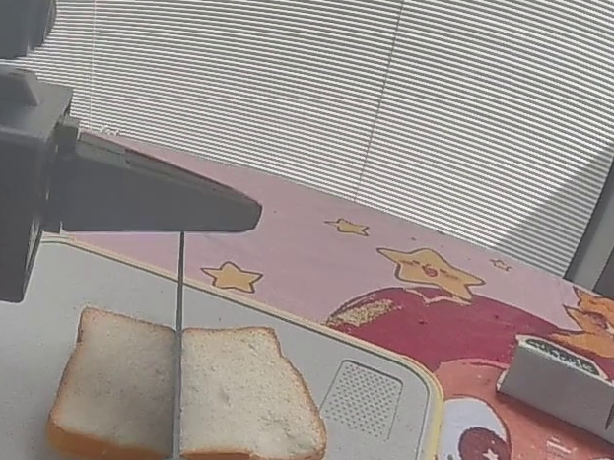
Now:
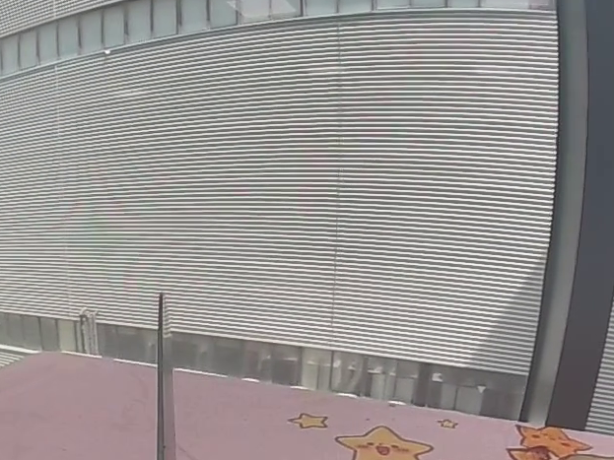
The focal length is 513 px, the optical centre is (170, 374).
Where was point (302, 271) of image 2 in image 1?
[340, 119]
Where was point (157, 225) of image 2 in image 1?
[189, 46]
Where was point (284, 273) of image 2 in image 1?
[320, 118]
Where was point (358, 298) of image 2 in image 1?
[395, 159]
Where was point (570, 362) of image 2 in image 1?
out of view
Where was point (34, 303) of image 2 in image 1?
hidden
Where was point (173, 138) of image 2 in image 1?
out of view
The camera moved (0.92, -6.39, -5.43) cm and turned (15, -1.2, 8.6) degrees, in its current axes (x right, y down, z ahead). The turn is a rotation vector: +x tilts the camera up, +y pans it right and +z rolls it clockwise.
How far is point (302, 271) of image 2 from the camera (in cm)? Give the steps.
Match in image 1: (340, 119)
Lens distortion: too large to triangulate
Estimated depth ~ 95.8 cm
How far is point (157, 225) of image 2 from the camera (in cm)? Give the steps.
Match in image 1: (189, 46)
Lens distortion: too large to triangulate
Estimated depth ~ 107.9 cm
